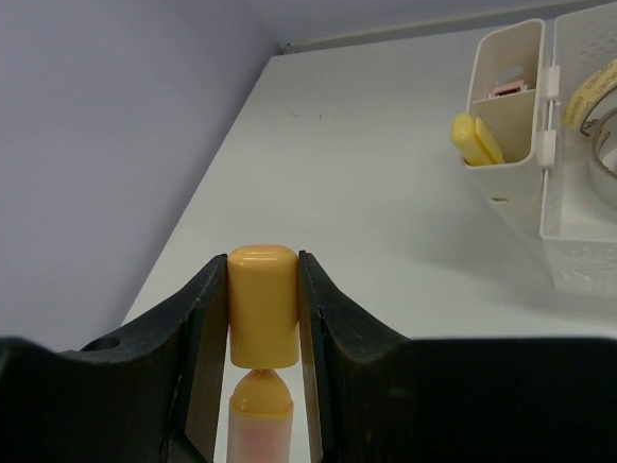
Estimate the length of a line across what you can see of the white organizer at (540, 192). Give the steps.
Physical size ~ 18.9 cm
Edge pixels: (540, 20), (540, 262)
Size in the image = 262 - 20 = 242 px
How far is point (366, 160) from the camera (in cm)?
50.6
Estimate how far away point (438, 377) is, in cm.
3.2
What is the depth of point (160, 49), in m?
0.621
